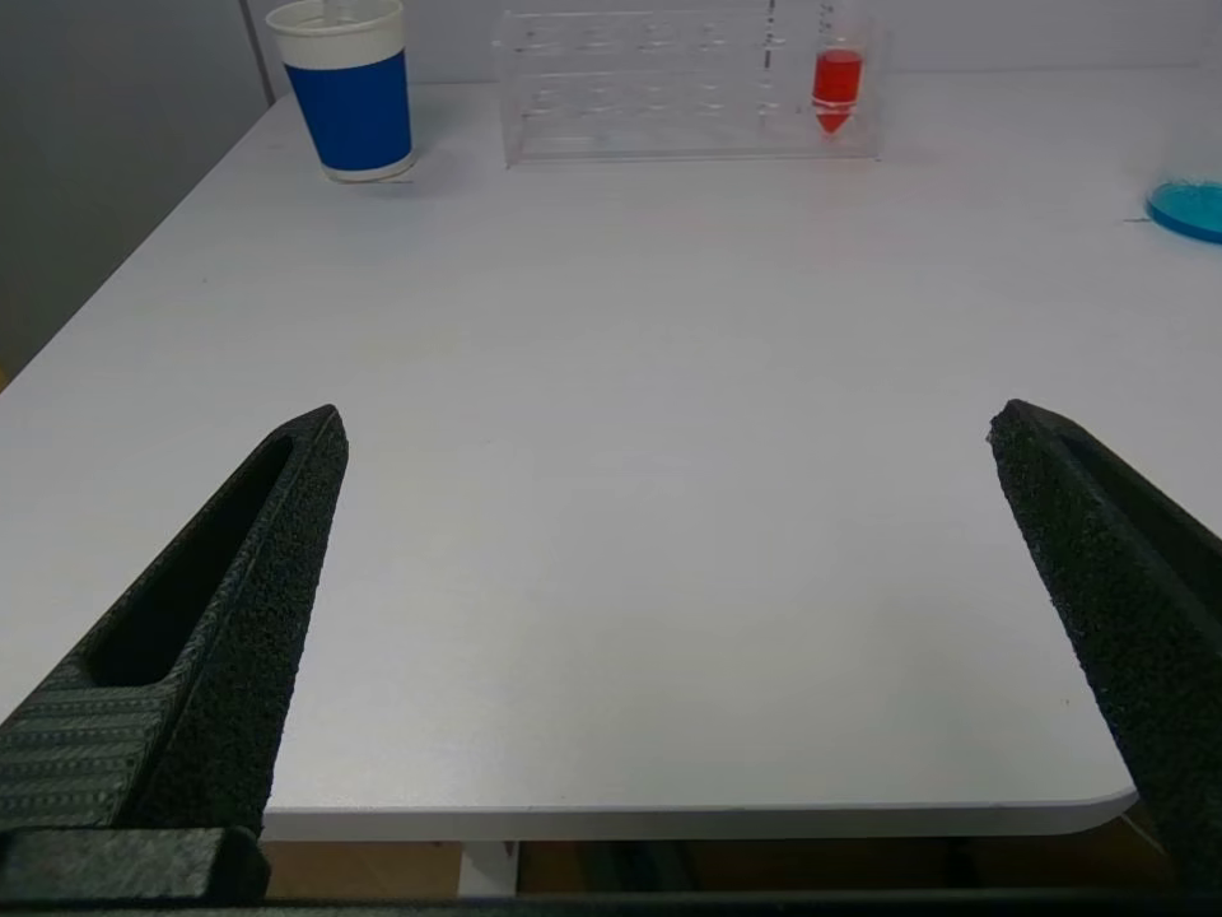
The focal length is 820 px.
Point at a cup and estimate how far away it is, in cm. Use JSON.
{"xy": [343, 55], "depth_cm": 47.7}
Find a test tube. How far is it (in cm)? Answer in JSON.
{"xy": [834, 87], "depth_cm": 50.6}
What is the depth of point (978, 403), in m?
0.338
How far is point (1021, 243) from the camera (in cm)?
43.8
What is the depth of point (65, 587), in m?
0.280
